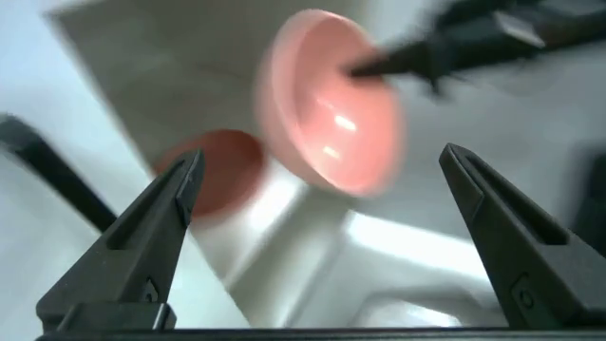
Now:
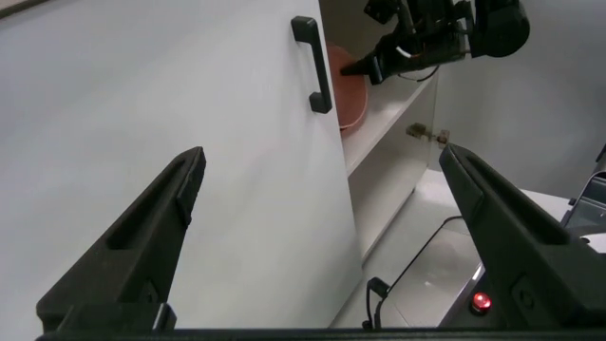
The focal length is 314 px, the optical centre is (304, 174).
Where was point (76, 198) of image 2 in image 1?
out of view
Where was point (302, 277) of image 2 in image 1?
out of view
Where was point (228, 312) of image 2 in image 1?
out of view
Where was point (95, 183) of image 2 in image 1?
out of view
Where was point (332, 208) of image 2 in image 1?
out of view
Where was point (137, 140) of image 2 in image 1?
out of view
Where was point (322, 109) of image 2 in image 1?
hidden
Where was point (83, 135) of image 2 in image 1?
out of view
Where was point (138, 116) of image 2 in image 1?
out of view
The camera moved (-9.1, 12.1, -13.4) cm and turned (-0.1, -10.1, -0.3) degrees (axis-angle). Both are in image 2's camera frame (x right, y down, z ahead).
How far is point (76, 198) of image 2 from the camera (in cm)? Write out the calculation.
Match in image 1: out of view, so can't triangulate
Depth by eye ≈ 17.9 cm
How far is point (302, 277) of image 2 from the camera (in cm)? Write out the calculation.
Match in image 1: out of view, so can't triangulate
Depth by eye ≈ 41.8 cm
